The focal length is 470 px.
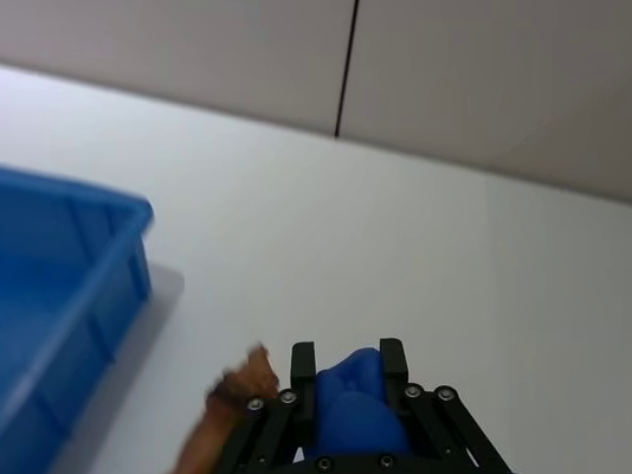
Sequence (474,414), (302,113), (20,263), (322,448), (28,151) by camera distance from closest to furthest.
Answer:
(322,448) → (474,414) → (20,263) → (28,151) → (302,113)

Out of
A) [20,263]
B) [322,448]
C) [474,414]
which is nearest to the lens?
[322,448]

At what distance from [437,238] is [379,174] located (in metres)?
0.09

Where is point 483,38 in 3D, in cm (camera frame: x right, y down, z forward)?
(14.5, -17.2, 39.7)

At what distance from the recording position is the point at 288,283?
35.2 centimetres

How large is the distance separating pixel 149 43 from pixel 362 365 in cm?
44.2

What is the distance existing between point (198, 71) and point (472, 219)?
0.32 metres

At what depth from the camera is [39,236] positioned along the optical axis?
0.33m

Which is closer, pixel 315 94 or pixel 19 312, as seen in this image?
pixel 19 312

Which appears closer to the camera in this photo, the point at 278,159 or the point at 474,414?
the point at 474,414

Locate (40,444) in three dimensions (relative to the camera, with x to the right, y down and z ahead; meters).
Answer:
(-0.138, 0.105, 0.238)

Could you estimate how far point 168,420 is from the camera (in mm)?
276

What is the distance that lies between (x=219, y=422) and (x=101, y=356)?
0.10 metres

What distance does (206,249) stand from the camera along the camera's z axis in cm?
36.9

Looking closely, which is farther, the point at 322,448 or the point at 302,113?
the point at 302,113

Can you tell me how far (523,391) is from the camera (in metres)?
0.30

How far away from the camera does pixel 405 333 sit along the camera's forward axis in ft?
1.08

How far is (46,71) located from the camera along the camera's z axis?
0.53 metres

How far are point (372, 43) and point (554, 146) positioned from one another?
0.20 metres

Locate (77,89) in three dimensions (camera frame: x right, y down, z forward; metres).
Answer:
(-0.253, -0.157, 0.502)

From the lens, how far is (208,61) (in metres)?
0.48

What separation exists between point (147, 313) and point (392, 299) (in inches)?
6.90

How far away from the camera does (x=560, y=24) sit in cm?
37.3
